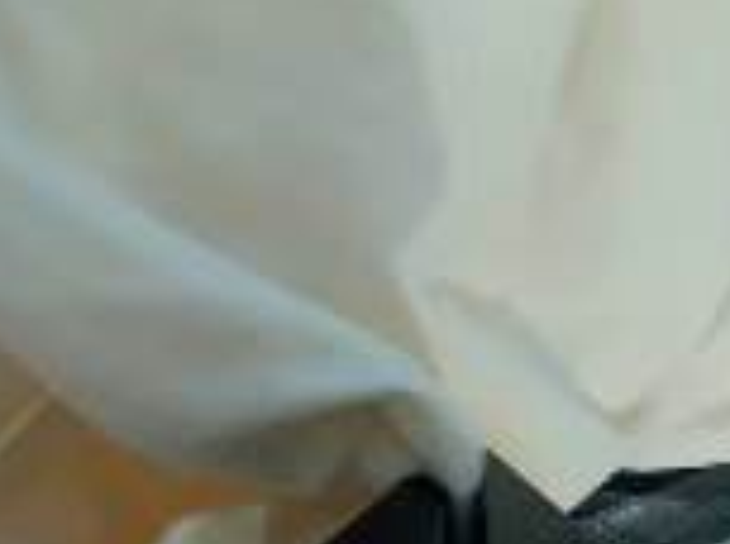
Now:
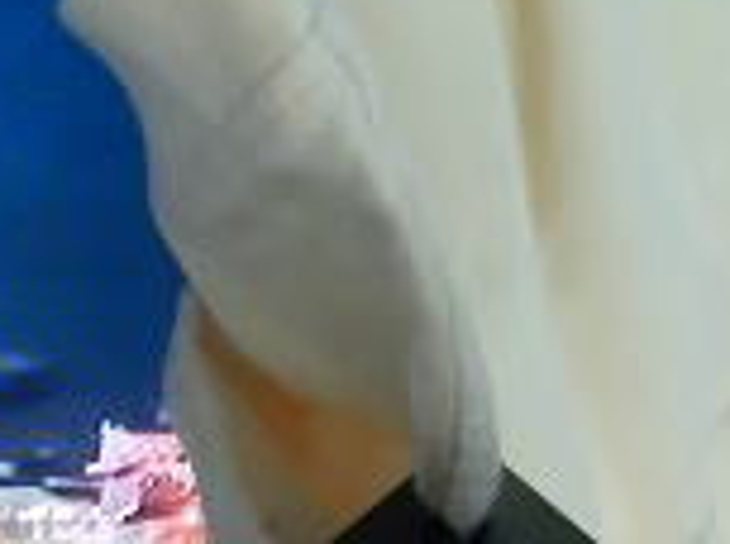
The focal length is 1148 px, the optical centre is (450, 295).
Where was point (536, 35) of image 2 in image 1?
out of view
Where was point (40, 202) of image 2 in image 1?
out of view
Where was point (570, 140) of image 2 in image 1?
out of view
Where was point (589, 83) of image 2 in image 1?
out of view
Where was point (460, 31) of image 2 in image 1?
out of view
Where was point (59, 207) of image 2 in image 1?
out of view
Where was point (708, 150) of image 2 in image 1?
out of view
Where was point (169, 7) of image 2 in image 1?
out of view
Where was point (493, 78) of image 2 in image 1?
out of view
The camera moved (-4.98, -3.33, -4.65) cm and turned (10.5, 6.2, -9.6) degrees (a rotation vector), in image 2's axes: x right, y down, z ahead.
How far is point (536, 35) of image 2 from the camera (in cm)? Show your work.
Match in image 1: out of view, so can't triangulate
Estimated depth ≈ 26.0 cm
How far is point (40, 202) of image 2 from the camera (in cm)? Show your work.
Match in image 1: out of view, so can't triangulate
Estimated depth ≈ 19.2 cm
